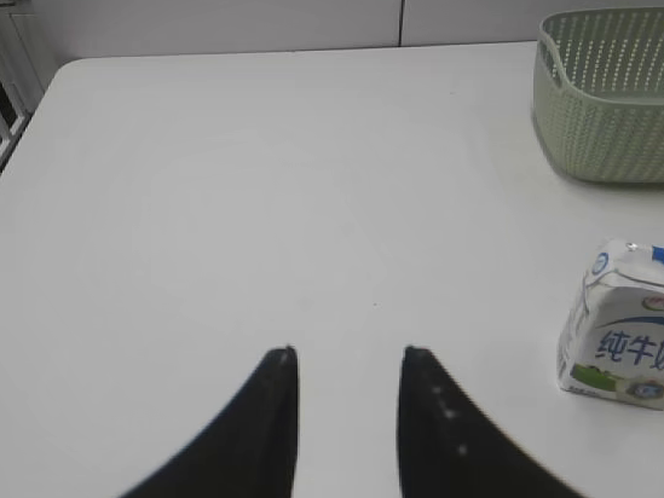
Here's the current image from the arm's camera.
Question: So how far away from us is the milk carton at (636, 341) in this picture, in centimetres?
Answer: Approximately 31.7 cm.

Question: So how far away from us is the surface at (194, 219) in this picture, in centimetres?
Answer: Approximately 47.0 cm.

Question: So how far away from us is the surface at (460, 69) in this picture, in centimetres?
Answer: Approximately 62.7 cm.

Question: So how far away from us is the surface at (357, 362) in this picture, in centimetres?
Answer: Approximately 38.0 cm.

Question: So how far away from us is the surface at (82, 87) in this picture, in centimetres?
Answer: Approximately 60.9 cm.

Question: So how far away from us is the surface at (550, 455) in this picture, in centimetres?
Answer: Approximately 34.1 cm.

